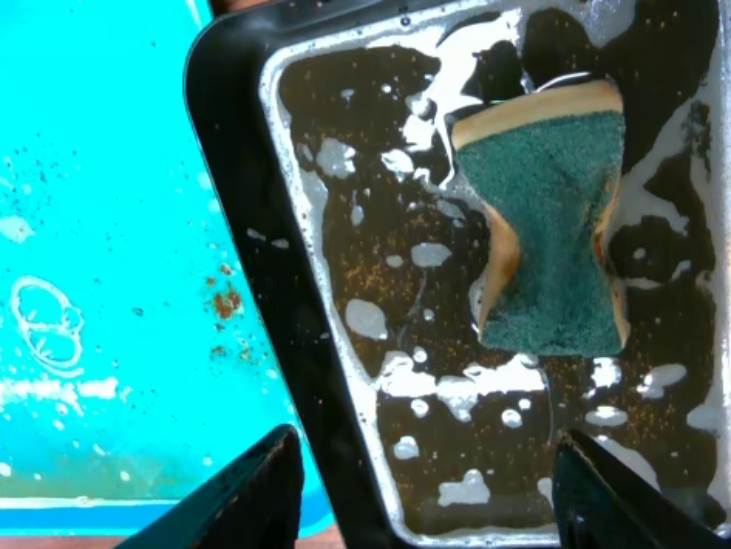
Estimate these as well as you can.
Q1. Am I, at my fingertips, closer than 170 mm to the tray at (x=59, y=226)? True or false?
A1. False

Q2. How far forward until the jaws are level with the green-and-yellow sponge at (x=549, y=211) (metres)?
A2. ~0.090 m

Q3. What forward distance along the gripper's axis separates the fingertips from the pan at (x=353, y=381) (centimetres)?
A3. ~12.2 cm

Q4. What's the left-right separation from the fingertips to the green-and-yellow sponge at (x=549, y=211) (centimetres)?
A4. 4.1 cm to the right

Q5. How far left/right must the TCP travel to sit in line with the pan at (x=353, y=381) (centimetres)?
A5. 3.5 cm to the left

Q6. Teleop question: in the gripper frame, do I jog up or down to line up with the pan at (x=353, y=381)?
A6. Down

